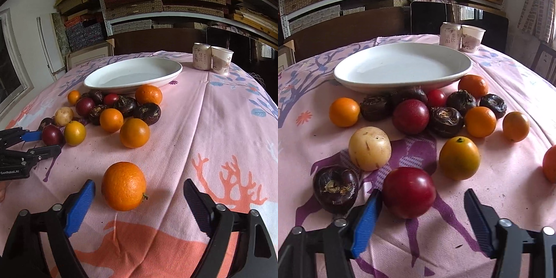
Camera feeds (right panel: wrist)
Prompt: Before I do anything, I need to know how wide the glossy red fruit located at (x=409, y=196) is.
Response: About 3.7 centimeters, judging by the image.

